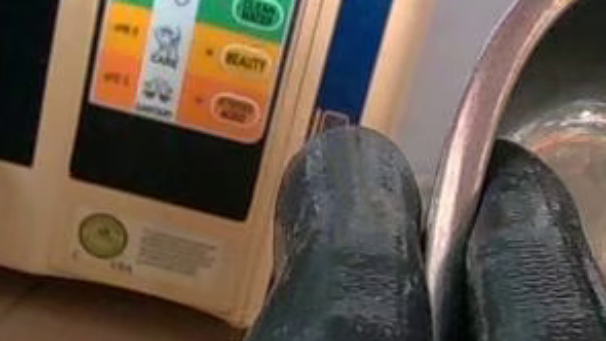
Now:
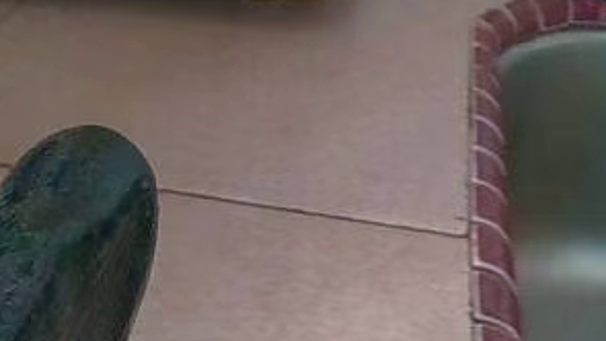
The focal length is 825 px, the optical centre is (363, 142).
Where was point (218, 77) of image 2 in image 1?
out of view
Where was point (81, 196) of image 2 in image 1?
on the gripper
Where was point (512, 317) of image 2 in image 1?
out of view
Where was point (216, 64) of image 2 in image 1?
out of view
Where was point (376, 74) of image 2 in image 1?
out of view
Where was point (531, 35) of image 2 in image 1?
out of view
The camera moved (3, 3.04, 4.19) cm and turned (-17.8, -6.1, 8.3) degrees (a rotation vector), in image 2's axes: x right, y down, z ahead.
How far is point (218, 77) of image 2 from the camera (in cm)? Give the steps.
Match in image 1: out of view, so can't triangulate
Estimated depth ≈ 29.6 cm
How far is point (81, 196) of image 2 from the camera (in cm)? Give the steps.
Match in image 1: it moves with the camera, so can't triangulate
Estimated depth ≈ 8.3 cm
